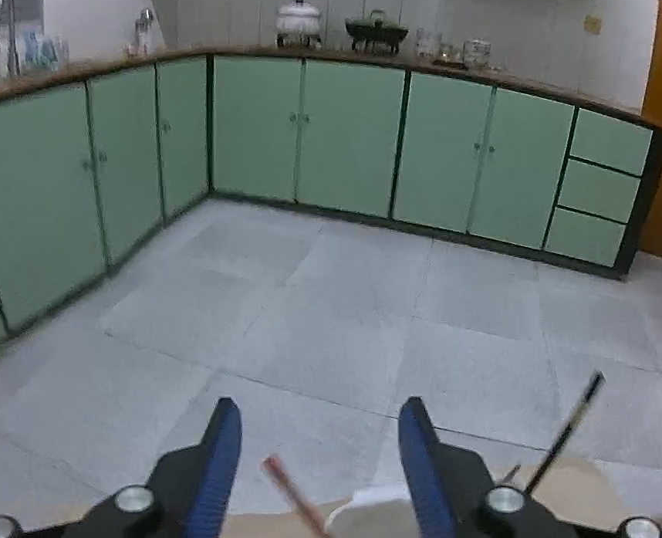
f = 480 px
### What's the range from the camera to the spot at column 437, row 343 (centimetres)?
Around 148.3 cm.

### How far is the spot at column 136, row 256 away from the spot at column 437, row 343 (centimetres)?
Around 121.2 cm.

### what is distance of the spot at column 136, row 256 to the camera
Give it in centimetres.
Around 181.9 cm.

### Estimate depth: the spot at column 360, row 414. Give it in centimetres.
Around 119.7 cm.

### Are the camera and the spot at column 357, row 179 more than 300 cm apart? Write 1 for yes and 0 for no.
0

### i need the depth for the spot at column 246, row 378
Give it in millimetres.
Around 1276 mm.

